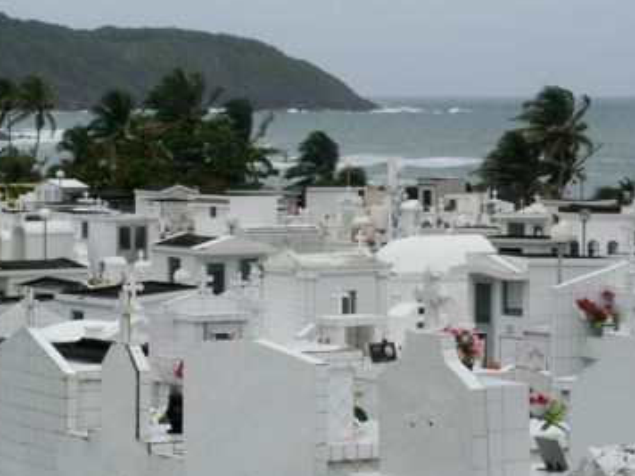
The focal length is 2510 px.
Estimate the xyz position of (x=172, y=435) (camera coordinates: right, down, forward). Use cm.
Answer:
(-102, 140, 1765)

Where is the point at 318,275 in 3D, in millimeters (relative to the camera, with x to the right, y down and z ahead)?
(12, 520, 34855)

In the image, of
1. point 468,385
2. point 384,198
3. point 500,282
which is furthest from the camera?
point 384,198

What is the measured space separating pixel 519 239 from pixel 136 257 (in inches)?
489

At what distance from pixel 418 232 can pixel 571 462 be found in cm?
4085

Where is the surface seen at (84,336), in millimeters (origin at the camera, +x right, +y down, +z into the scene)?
(-2570, 1084, 27642)

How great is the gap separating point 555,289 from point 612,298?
578 millimetres

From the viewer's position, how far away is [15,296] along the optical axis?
155 feet

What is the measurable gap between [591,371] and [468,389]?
3.01 ft

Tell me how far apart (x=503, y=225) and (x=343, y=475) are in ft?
142

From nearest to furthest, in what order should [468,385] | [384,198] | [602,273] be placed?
[468,385]
[602,273]
[384,198]

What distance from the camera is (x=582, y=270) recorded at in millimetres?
36017

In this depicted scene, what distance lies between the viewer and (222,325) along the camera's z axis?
2778 centimetres

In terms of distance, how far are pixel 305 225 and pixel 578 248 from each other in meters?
10.8

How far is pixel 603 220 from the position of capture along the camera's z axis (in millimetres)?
57568

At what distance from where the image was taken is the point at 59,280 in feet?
163

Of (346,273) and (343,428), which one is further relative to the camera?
(346,273)

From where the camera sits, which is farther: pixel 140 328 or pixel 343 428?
pixel 140 328

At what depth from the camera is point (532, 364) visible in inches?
1008

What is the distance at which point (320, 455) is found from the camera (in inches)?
618

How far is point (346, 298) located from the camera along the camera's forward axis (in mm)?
34646

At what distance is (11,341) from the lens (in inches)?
755

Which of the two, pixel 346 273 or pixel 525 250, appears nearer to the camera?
pixel 346 273
